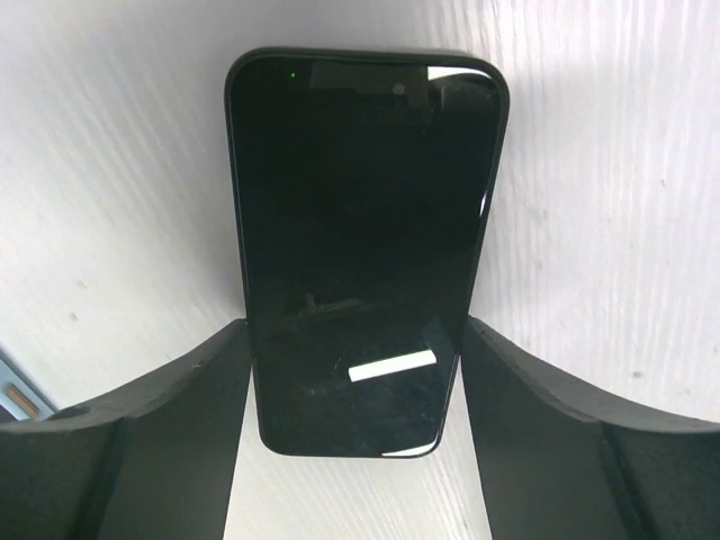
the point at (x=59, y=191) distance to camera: 13.4 centimetres
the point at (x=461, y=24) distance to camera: 10.8 centimetres
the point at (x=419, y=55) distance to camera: 10.7 centimetres
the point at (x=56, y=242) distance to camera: 14.4 centimetres
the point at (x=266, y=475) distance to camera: 21.0 centimetres
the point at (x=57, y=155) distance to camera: 12.8 centimetres
